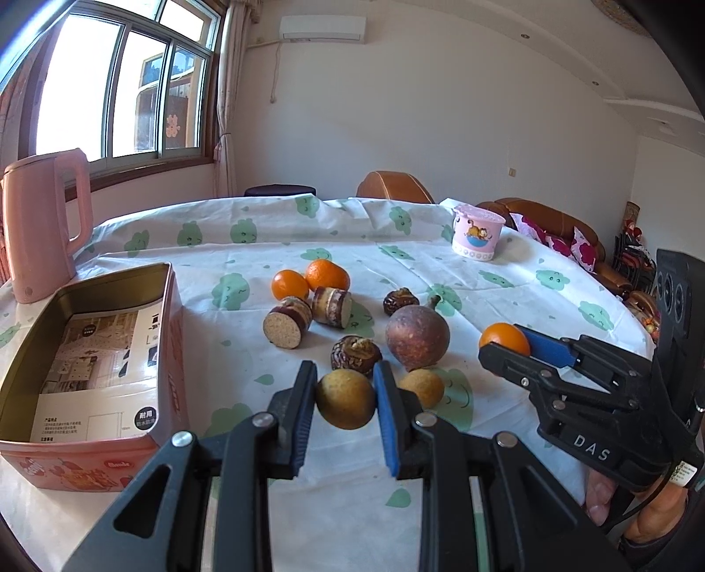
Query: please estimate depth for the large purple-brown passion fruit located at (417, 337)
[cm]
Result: 18.0
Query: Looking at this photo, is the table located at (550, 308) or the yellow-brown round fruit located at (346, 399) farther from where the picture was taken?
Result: table
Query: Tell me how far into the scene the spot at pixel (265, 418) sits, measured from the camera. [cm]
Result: 7.7
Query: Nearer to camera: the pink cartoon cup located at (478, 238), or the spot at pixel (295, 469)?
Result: spot at pixel (295, 469)
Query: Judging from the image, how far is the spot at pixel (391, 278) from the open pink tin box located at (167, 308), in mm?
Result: 257
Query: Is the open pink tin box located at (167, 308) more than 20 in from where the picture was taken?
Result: No
